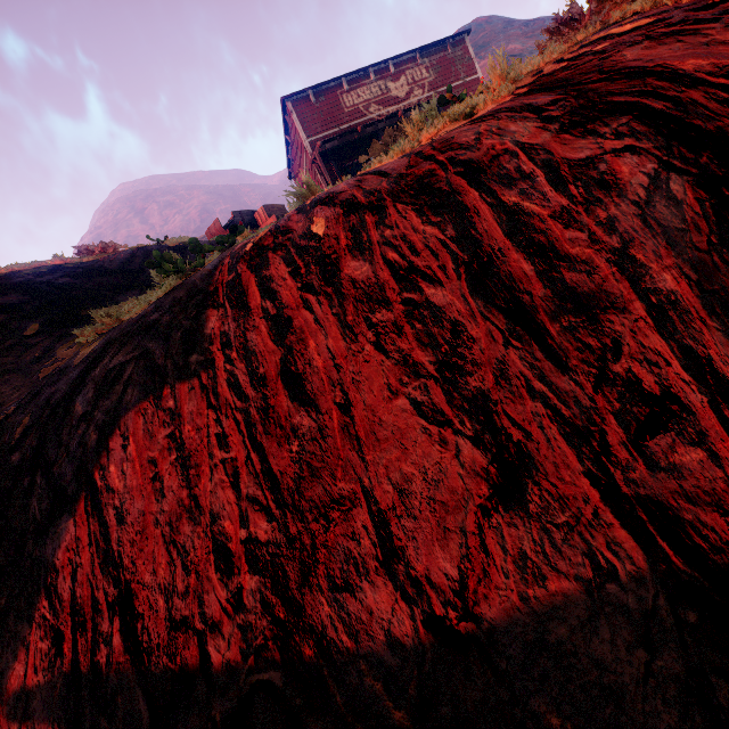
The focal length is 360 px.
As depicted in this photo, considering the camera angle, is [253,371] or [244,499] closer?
[244,499]

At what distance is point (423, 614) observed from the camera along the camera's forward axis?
6.09ft

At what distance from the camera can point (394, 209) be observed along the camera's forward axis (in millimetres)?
2600

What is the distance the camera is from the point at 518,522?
189 cm

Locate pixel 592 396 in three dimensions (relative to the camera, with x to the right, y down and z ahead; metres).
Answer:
(1.25, 0.18, 1.99)

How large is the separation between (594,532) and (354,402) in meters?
1.43

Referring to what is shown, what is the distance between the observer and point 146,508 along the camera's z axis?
273 cm

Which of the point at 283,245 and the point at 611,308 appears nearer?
the point at 611,308

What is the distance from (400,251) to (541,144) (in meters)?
1.17

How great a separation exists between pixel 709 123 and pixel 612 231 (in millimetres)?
1033

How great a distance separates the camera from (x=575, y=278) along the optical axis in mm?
2092

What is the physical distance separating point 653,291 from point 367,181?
6.90 feet

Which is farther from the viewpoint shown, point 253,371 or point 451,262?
point 253,371

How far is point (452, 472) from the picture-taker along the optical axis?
6.64ft

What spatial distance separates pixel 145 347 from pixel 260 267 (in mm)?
1393

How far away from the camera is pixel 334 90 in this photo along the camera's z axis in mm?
17922

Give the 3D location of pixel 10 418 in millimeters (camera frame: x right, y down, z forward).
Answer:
(-4423, 677, 4559)

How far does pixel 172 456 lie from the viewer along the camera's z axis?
2.78 meters

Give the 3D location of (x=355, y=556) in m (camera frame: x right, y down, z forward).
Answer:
(-0.05, 1.08, 2.05)

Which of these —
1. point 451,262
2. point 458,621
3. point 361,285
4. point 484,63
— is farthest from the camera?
point 484,63

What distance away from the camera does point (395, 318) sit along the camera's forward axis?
2346 mm

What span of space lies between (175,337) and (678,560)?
3662 millimetres

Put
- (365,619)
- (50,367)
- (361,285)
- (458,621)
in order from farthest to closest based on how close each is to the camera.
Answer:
(50,367) → (361,285) → (365,619) → (458,621)
